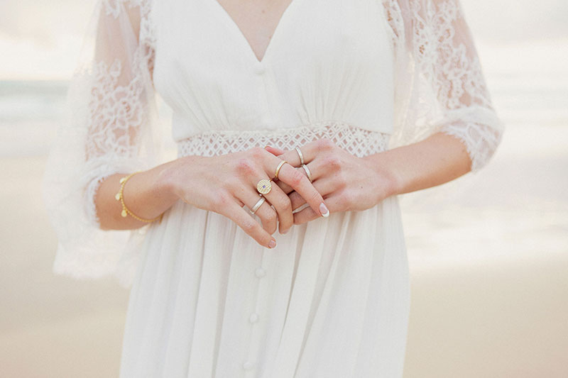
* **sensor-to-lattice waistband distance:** 105.1 cm
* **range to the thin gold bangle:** 111.2 cm
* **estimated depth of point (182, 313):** 104.6 cm
